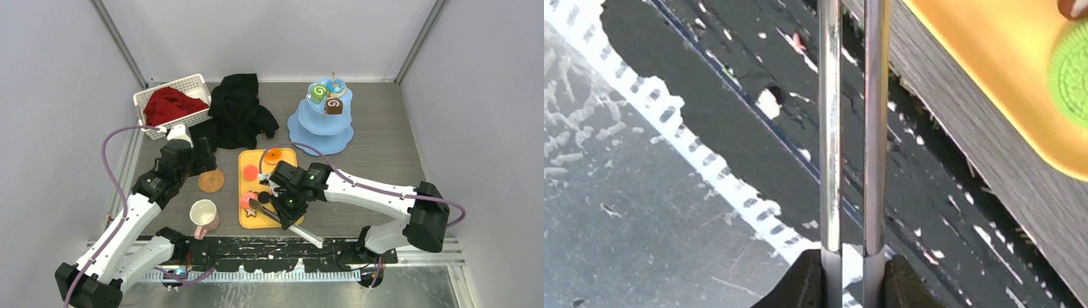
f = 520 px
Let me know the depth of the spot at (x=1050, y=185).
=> 21.6 centimetres
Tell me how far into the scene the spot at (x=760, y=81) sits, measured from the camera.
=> 25.6 centimetres
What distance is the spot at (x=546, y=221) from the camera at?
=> 41.2 centimetres
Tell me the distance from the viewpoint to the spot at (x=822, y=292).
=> 12.1 centimetres
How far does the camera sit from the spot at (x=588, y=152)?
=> 34.1 centimetres
